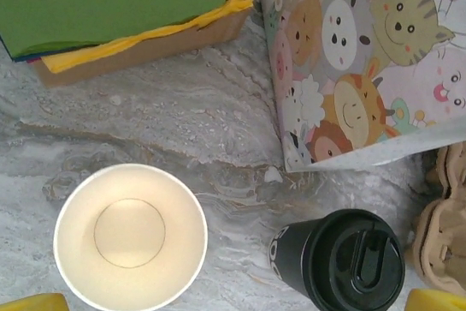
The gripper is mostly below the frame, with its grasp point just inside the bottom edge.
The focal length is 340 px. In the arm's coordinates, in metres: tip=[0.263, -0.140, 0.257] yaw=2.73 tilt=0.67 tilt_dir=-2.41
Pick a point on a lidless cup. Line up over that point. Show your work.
Lidless cup: pixel (130, 237)
Going straight down, the gripper lands at: (161, 261)
Error right in the picture ~ -0.025 m
Error up in the picture ~ 0.019 m
Picture right, in the arm's axes = (cos(yaw), sin(yaw)) = (cos(2.73), sin(2.73)) = (-0.916, 0.400)
Picture up, in the arm's axes = (-sin(yaw), cos(yaw)) = (-0.400, -0.916)
Move = error right * picture right + error up * picture up = -0.025 * (-0.916, 0.400) + 0.019 * (-0.400, -0.916) = (0.015, -0.027) m
Target = tip + move = (0.263, -0.140) + (0.015, -0.027) = (0.278, -0.167) m
Distance to move = sqrt(0.015**2 + (-0.027)**2) = 0.031 m
Lined up before moving (within 0.02 m)? 0.031 >= 0.02, so no
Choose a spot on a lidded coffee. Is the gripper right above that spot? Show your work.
Lidded coffee: pixel (344, 266)
Going straight down, the gripper lands at: (161, 261)
Error right in the picture ~ 0.125 m
Error up in the picture ~ -0.002 m
Picture right, in the arm's axes = (cos(yaw), sin(yaw)) = (cos(2.73), sin(2.73)) = (-0.916, 0.400)
Picture up, in the arm's axes = (-sin(yaw), cos(yaw)) = (-0.400, -0.916)
Move = error right * picture right + error up * picture up = 0.125 * (-0.916, 0.400) + (-0.002) * (-0.400, -0.916) = (-0.114, 0.052) m
Target = tip + move = (0.263, -0.140) + (-0.114, 0.052) = (0.149, -0.088) m
Distance to move = sqrt((-0.114)**2 + 0.052**2) = 0.125 m
Lined up (within 0.02 m)? 0.125 >= 0.02, so no
